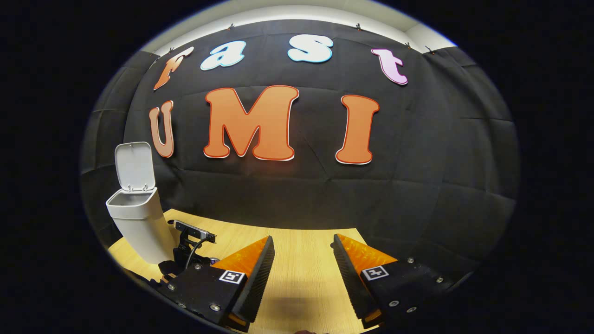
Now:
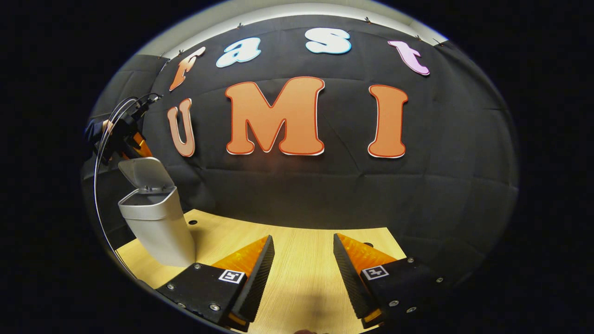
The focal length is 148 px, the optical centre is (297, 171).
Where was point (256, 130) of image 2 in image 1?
[232, 135]
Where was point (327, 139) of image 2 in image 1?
[298, 146]
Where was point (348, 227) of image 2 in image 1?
[319, 228]
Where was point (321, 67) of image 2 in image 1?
[299, 75]
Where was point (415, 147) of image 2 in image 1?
[382, 155]
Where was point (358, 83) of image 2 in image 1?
[332, 92]
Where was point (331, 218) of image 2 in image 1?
[301, 219]
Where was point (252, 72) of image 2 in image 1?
[233, 77]
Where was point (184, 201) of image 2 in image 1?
[163, 201]
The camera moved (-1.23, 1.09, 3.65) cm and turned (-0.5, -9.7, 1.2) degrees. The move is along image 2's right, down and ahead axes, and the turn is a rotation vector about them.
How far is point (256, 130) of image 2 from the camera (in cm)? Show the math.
Same point in image 1: (232, 135)
Lens distortion: too large to triangulate
Estimated depth ≈ 44.4 cm
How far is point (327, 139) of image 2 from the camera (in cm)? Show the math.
Same point in image 1: (298, 146)
Lens distortion: small
Corrected for the turn = (298, 146) rotated by (0.5, 9.7, -1.2) degrees = (323, 144)
Shift in y = 144 - 139 = 5 px, too small to triangulate
Estimated depth ≈ 42.5 cm
